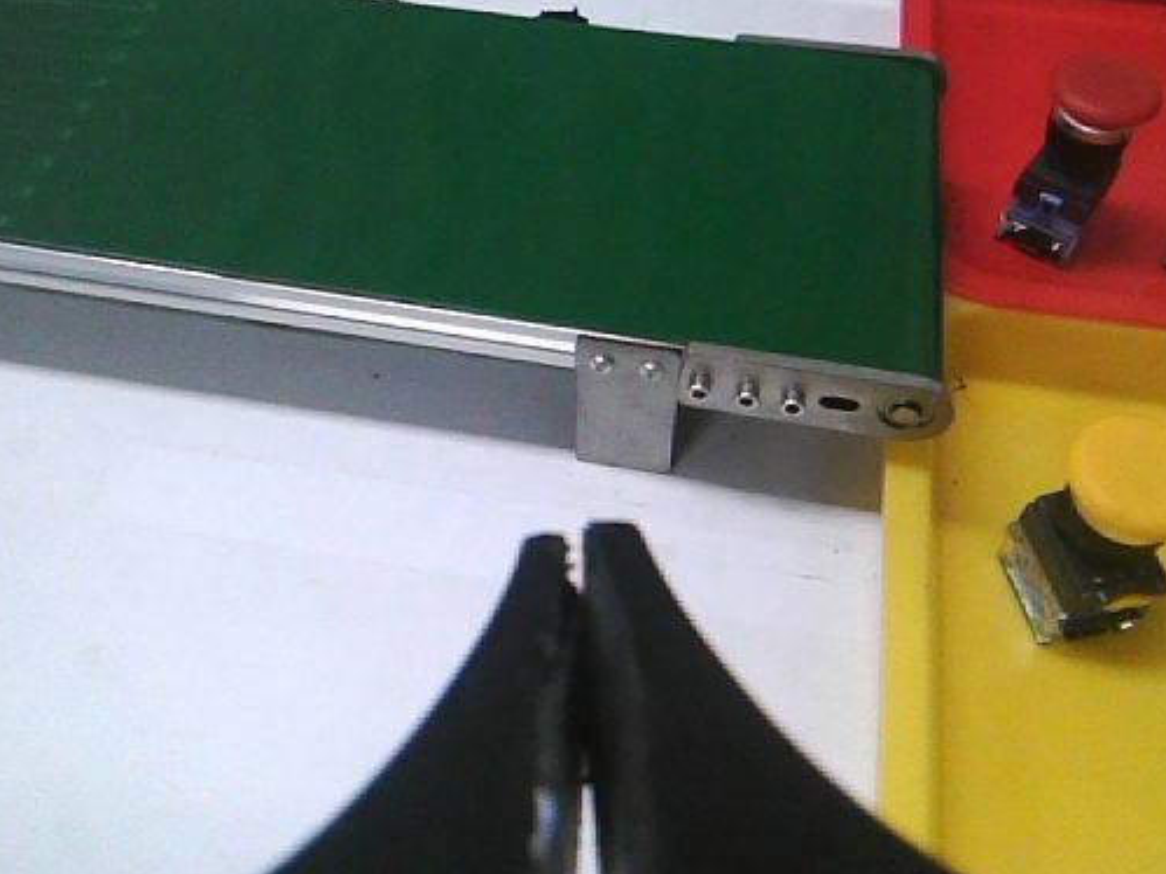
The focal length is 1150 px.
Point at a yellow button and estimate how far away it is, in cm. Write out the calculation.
Location: (1141, 477)
Edges: (1142, 417), (1142, 543)
Size in pixels = 543 - 417 = 126 px
Physical size ≈ 3.5 cm
Depth = focal length · physical size / size in pixels = 1150 · 3.5 / 126 = 31.9 cm
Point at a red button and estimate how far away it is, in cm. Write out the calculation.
Location: (1108, 92)
Edges: (1055, 92), (1160, 92)
Size in pixels = 1160 - 1055 = 105 px
Physical size ≈ 3.5 cm
Depth = focal length · physical size / size in pixels = 1150 · 3.5 / 105 = 38.3 cm
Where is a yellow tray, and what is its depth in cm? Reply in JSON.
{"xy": [1146, 758], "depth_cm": 33.7}
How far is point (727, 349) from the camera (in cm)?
34.7
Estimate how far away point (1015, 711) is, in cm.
34.6
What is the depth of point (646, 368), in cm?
35.5
